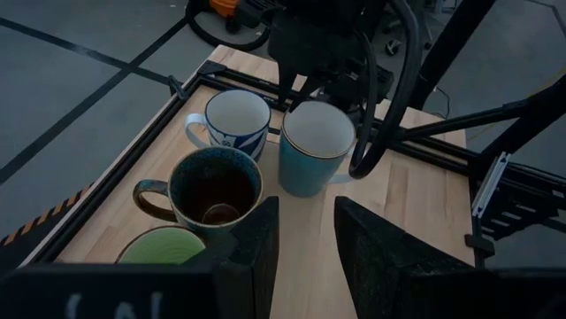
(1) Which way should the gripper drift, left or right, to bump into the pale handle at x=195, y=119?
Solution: left
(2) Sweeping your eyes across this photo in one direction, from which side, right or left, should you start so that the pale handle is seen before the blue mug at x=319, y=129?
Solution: left
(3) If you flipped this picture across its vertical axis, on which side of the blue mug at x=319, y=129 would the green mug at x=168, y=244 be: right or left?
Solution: right
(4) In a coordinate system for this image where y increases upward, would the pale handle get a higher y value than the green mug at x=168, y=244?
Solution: yes
